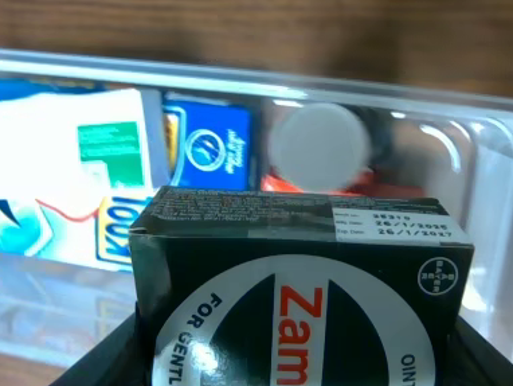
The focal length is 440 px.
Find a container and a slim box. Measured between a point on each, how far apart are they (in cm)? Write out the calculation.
Container: at (486, 149), depth ≈ 23.5 cm
Slim box: at (301, 285), depth ≈ 7.6 cm
Gap in the image plane ≈ 10.8 cm
Depth gap = 23.5 - 7.6 = 15.9 cm
Total distance = √(gap in the image plane² + depth gap²) = √(10.8² + 15.9²) = 19.2 cm
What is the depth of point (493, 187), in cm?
21.2
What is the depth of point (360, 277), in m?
0.08
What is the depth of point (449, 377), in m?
0.07
